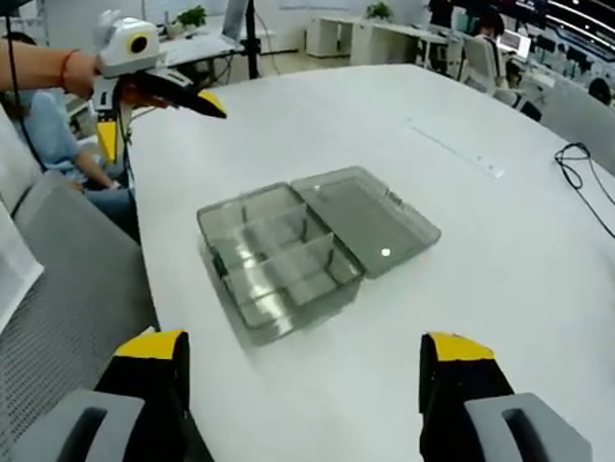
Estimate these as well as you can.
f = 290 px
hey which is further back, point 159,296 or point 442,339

point 159,296

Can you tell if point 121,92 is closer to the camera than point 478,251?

yes

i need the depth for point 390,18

roughly 363.2 centimetres

